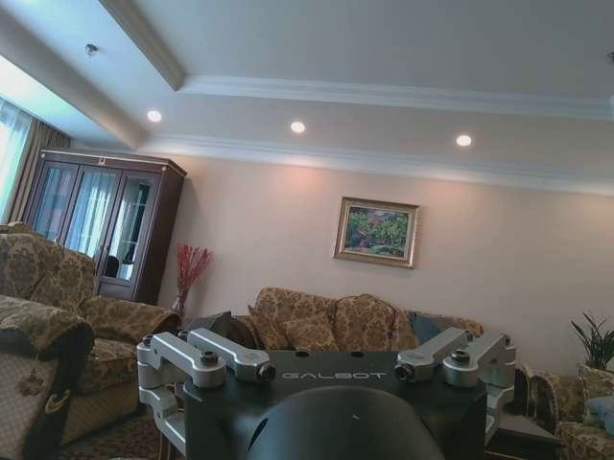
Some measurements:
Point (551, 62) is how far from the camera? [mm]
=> I'd estimate 2434 millimeters.
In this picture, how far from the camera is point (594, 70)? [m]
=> Estimated at 2.443 meters.
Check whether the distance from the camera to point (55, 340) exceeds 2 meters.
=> no
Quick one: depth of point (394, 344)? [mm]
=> I'd estimate 3075 millimeters.
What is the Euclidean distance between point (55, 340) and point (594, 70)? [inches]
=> Just about 134.8 inches.
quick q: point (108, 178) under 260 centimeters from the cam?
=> no
